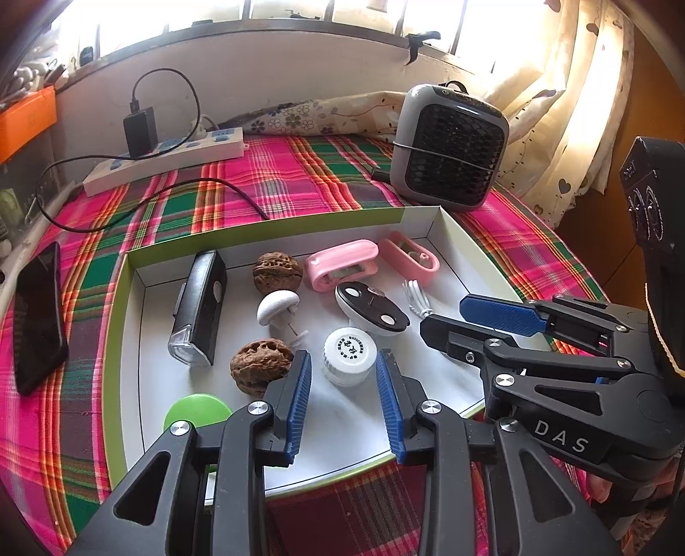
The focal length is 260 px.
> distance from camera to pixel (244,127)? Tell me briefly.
I'd say 35.4 centimetres.
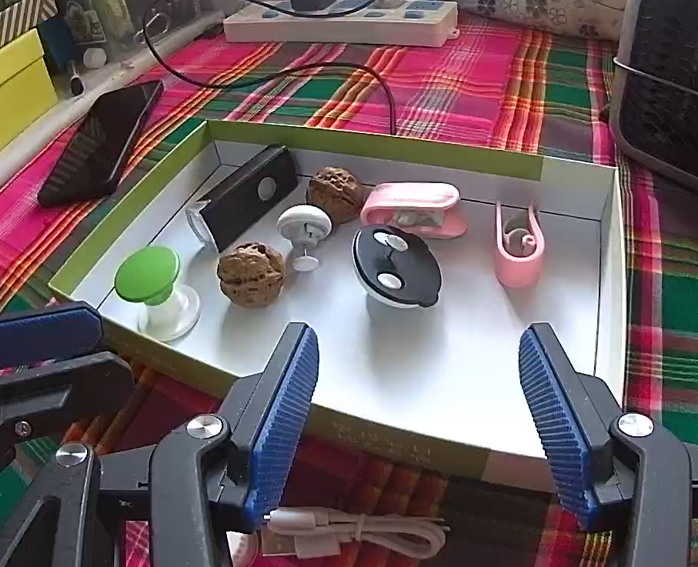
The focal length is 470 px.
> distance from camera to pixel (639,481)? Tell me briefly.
I'd say 6.1 centimetres.
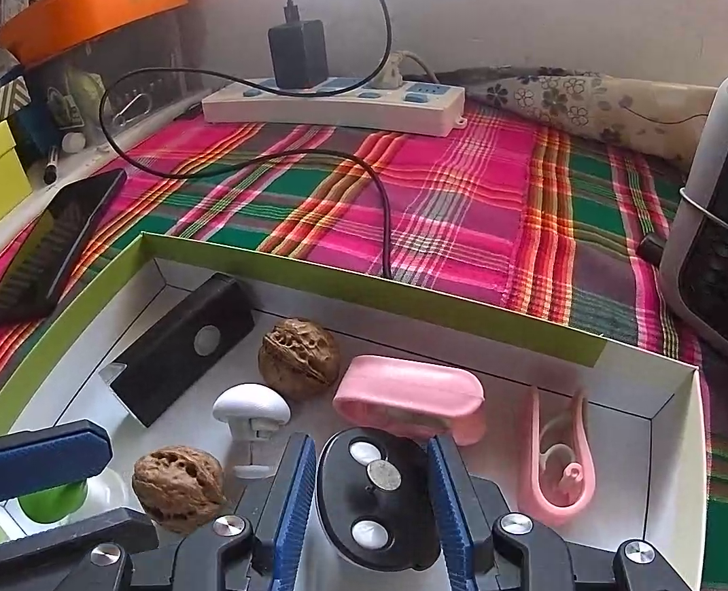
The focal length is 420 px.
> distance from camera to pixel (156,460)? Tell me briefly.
I'd say 10.8 centimetres.
